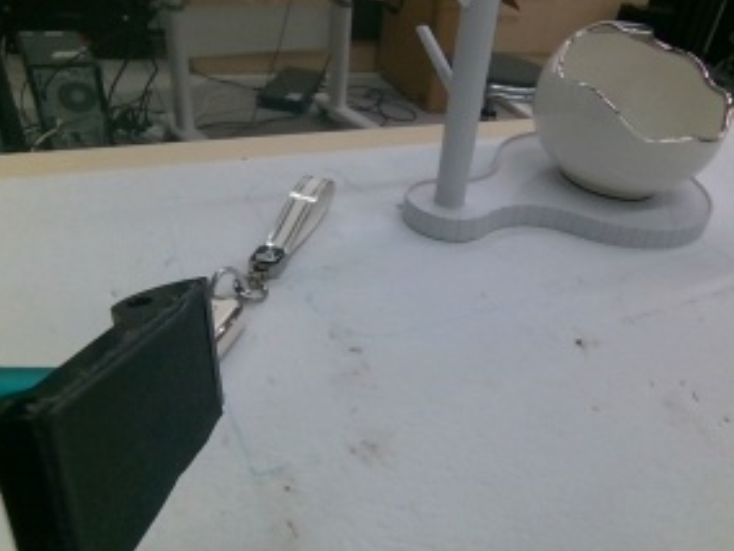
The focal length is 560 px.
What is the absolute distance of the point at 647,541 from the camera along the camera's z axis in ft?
0.628

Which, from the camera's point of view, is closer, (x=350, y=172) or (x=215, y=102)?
(x=350, y=172)

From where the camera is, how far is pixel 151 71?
2566mm

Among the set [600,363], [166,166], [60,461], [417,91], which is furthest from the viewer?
[417,91]

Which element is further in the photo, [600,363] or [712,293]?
[712,293]

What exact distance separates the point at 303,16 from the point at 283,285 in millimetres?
1868

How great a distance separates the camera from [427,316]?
28.7 cm

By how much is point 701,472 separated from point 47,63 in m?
1.658

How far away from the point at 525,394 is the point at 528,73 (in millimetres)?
1343

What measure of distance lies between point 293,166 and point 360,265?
0.420 feet

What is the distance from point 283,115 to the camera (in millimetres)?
2225

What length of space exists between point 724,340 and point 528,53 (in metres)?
3.119

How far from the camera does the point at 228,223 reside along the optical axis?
0.344m

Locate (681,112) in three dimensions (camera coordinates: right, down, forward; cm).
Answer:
(23.4, -12.2, 39.4)

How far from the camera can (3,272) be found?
0.960 feet

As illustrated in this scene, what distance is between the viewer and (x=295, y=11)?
1.913 meters

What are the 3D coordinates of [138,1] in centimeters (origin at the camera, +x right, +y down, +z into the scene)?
(-96.5, -116.7, 248.6)

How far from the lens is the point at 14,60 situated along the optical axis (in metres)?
1.524

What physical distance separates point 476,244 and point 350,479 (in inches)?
7.20

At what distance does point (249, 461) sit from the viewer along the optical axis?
0.699ft

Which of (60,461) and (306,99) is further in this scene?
(306,99)

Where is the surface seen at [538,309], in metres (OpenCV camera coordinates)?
(0.094, 0.018, 0.299)

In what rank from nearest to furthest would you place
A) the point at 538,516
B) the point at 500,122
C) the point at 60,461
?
the point at 60,461 → the point at 538,516 → the point at 500,122
